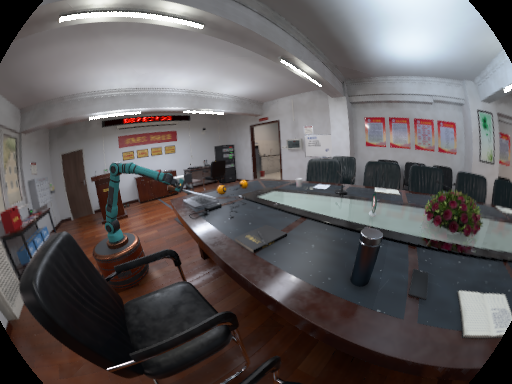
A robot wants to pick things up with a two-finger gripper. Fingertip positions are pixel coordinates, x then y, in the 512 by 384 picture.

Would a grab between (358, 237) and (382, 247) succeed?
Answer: Yes

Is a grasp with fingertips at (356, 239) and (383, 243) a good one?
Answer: Yes

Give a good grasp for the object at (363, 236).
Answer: [[356, 239], [383, 245]]

